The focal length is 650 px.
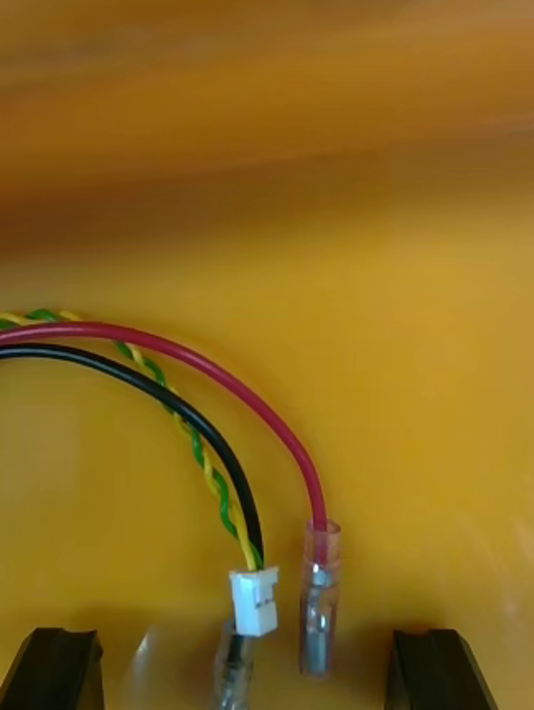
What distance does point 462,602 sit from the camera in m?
0.099

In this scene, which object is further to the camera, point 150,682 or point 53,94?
point 150,682

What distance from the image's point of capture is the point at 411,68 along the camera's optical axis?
79 millimetres

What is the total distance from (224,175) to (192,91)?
0.44 inches

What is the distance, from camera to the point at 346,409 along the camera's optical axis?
0.301 feet

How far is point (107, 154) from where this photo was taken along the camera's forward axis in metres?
0.083

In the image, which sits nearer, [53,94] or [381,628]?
[53,94]

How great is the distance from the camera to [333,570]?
98 millimetres

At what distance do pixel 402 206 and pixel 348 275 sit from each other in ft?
0.037

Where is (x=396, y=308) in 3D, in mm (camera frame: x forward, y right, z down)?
(87, 17, -6)

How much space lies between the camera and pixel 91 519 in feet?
0.326

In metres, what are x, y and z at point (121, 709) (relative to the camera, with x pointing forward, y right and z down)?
(0.109, -0.024, 0.059)

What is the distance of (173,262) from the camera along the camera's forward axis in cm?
8.7

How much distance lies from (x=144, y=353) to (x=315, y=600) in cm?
4.5

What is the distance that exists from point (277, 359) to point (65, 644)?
0.053 m

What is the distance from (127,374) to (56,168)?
29 mm

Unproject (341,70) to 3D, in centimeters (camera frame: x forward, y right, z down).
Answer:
(7.9, 0.9, -3.5)

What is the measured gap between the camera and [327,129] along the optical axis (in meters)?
0.081

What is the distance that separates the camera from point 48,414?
94 millimetres
